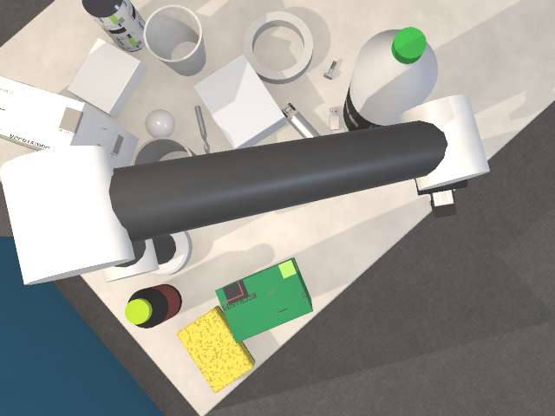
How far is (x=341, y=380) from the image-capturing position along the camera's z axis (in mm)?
1477

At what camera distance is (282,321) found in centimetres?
66.0

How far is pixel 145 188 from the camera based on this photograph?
336mm

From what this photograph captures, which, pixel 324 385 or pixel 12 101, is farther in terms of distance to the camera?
pixel 324 385

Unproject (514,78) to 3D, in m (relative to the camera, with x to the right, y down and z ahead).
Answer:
(0.349, -0.191, 0.831)

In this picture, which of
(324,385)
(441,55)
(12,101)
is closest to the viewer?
(12,101)

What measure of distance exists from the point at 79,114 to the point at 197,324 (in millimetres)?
322

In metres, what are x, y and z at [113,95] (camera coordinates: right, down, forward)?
(-0.234, -0.160, 0.818)

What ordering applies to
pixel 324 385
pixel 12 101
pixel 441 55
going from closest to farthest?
pixel 12 101, pixel 441 55, pixel 324 385

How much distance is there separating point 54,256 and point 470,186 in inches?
53.19

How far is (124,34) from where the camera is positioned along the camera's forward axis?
792mm

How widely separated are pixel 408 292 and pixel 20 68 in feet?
3.443

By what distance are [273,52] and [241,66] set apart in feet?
0.252

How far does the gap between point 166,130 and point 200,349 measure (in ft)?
1.020

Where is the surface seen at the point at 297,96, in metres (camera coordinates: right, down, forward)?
(0.030, -0.165, 0.844)

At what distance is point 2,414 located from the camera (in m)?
0.962

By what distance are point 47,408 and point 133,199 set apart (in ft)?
2.990

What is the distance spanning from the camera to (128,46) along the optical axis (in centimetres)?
83.4

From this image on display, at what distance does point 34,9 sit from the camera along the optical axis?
1589 millimetres

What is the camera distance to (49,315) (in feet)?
4.523

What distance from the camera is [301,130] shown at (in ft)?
2.694

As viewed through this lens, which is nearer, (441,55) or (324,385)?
(441,55)
